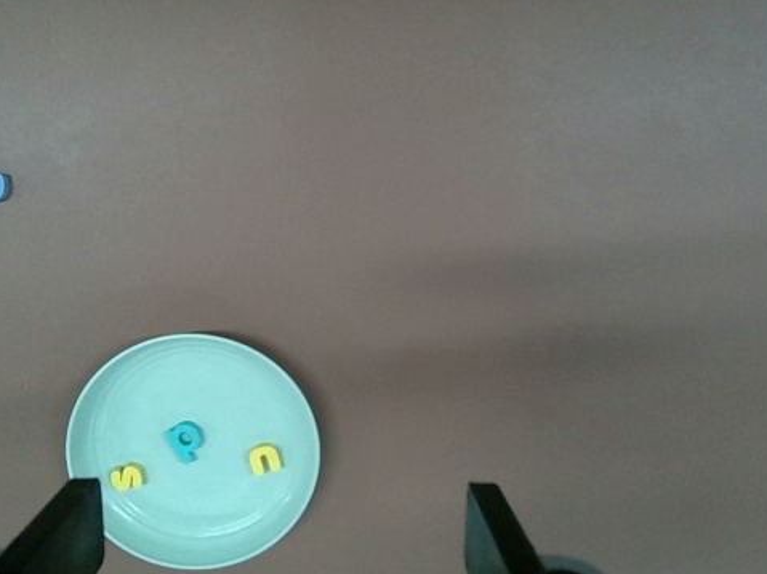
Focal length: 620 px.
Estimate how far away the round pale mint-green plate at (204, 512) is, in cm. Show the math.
Actual size ≈ 19.7 cm
Opposite edges: (134, 347), (257, 553)
Size in pixels = √((257 - 134)² + (553 - 347)²) = 240 px
Distance = focal length · actual size / size in pixels = 620 · 19.7 / 240 = 50.9 cm
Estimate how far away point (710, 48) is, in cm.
48.4
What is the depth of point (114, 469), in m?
0.51
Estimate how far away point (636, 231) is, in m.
0.50
